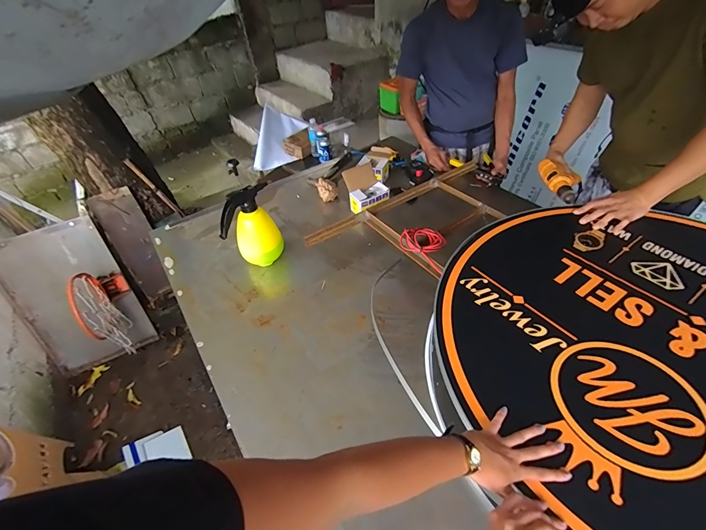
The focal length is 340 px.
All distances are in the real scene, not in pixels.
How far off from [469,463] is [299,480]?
264 mm

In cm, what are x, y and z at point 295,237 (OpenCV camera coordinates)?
(-21.6, -10.3, 127.6)

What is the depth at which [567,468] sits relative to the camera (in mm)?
525

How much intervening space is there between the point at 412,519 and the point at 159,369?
1.625 metres

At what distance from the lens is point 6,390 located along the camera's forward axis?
138.3 centimetres

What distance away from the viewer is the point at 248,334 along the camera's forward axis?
952 millimetres

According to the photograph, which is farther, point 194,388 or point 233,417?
point 194,388

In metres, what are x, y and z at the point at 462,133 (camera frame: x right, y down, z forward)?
(0.489, -0.589, 1.529)

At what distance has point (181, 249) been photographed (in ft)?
4.234

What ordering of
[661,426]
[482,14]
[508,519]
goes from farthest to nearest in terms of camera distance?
[482,14] > [661,426] > [508,519]

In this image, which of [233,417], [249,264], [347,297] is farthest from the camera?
[249,264]

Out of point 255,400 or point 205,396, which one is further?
point 205,396

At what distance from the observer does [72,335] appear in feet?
5.967

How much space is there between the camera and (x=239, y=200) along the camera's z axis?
0.988 m

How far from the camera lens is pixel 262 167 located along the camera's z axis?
2.076 metres

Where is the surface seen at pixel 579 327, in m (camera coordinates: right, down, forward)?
(0.493, 0.136, 0.744)

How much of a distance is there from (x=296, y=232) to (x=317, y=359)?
22.68 inches

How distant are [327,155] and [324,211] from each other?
2.076 feet

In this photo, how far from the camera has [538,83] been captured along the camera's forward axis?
1968mm

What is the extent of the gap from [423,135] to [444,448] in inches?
52.71

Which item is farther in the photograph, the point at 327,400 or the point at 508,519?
the point at 327,400

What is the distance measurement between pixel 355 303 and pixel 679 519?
2.411ft

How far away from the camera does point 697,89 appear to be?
2.827 feet
